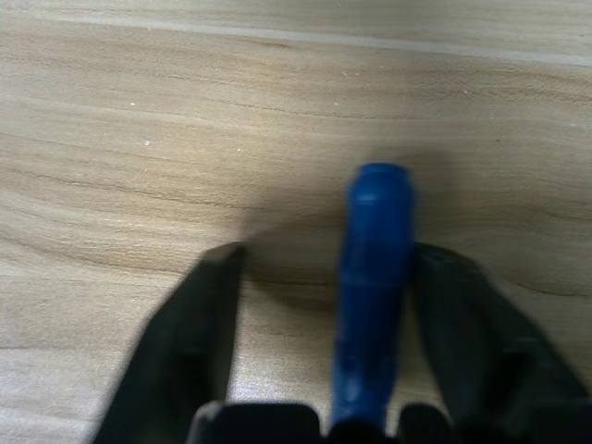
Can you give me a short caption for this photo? A blue rod-shaped object between dark gripper fingers above a wood-grain surface.
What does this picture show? It shows a blurry close-up of a smooth blue cylindrical object between two dark gripper fingers, with a pale wood-grain surface behind it.
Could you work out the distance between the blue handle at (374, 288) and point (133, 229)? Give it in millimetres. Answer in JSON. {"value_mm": 74}
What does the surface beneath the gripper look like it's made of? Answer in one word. Wood
